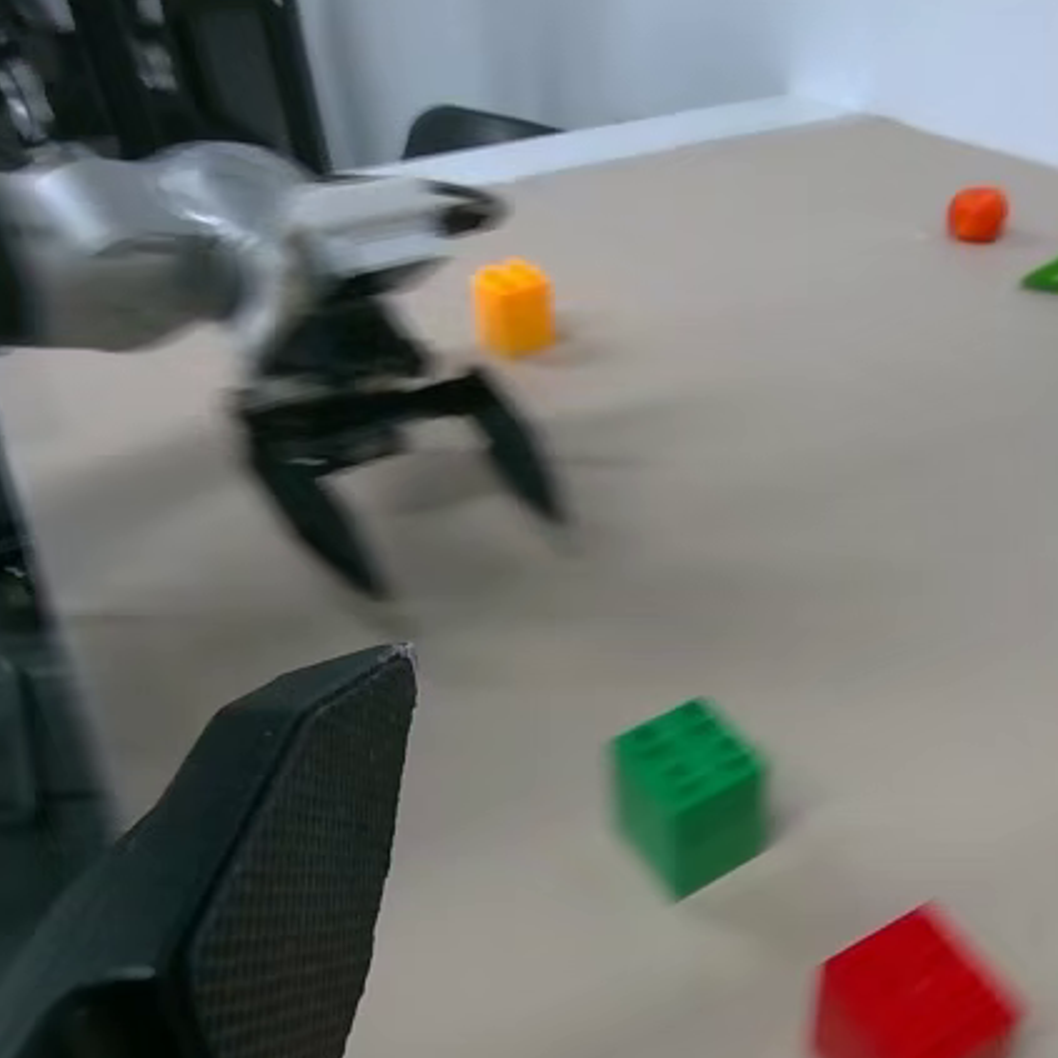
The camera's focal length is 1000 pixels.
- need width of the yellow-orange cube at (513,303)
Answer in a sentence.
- The width across the yellow-orange cube at (513,303) works out to 4.3 centimeters.
